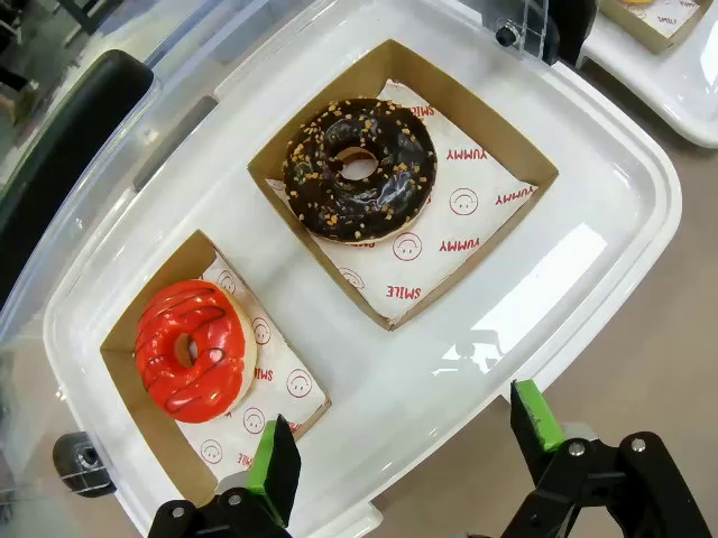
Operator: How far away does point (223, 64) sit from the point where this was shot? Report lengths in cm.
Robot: 28.8
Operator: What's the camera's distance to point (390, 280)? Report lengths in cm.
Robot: 23.9
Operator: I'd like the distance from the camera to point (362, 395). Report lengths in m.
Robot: 0.238
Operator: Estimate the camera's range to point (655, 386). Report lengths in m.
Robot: 0.202
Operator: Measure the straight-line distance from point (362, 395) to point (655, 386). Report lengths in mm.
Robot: 190
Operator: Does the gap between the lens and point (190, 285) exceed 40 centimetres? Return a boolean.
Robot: False
